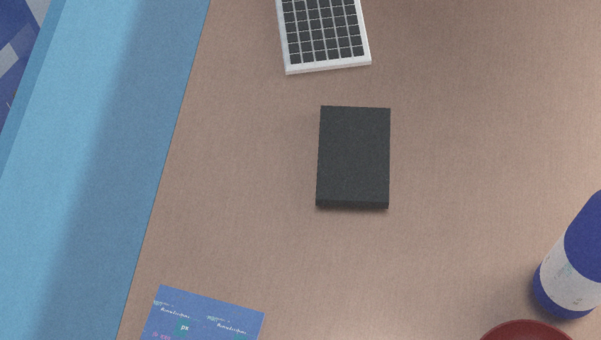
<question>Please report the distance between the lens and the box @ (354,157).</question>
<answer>Roughly 1156 mm</answer>
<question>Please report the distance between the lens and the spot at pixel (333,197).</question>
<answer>Roughly 1131 mm</answer>
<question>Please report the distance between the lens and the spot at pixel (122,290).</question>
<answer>Roughly 1557 mm</answer>
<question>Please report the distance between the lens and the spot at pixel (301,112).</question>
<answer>Roughly 1214 mm</answer>
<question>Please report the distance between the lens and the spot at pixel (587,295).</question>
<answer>Roughly 981 mm</answer>
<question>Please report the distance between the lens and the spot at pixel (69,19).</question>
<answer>Roughly 1113 mm</answer>
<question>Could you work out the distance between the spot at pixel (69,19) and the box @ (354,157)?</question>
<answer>Roughly 430 mm</answer>
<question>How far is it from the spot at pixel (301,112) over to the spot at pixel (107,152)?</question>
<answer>Roughly 348 mm</answer>
